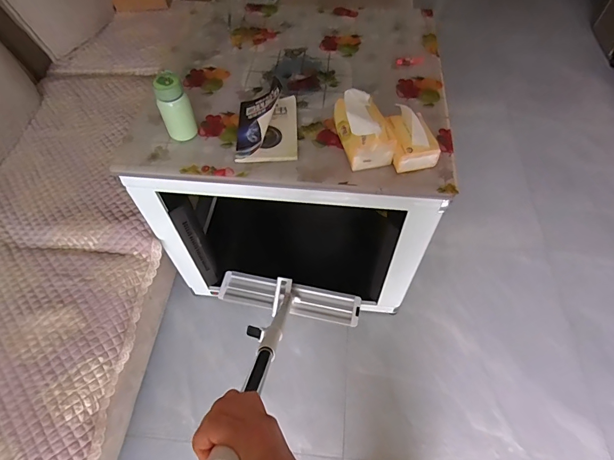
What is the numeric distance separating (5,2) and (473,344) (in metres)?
2.22

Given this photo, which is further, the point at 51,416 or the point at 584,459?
the point at 584,459

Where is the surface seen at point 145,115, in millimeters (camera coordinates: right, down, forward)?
(-423, -299, 1004)

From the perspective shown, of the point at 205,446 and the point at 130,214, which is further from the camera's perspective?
the point at 130,214

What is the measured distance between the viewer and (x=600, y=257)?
1.56m

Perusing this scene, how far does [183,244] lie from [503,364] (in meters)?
1.15

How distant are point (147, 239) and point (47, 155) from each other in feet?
1.80

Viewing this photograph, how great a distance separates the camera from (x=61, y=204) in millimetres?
1188

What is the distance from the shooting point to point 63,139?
1368 mm

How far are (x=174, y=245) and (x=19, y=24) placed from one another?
1.26 m

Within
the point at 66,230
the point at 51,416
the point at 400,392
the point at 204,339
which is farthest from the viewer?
the point at 204,339

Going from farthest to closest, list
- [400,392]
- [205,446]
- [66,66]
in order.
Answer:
1. [66,66]
2. [400,392]
3. [205,446]

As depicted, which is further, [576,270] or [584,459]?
[576,270]

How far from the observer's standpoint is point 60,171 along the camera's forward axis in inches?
50.00

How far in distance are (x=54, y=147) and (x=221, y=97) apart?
72.0cm

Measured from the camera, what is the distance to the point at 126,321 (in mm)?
1002

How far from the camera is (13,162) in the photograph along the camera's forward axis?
1.30 metres

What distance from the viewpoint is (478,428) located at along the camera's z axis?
1.22 m

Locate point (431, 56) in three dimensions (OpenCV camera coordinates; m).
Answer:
(0.366, -0.512, 1.132)

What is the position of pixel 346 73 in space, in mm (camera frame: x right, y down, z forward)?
(110, -442, 1081)

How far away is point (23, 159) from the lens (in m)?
1.31

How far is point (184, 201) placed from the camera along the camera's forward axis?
1.08 meters

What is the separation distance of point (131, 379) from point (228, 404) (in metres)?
0.95
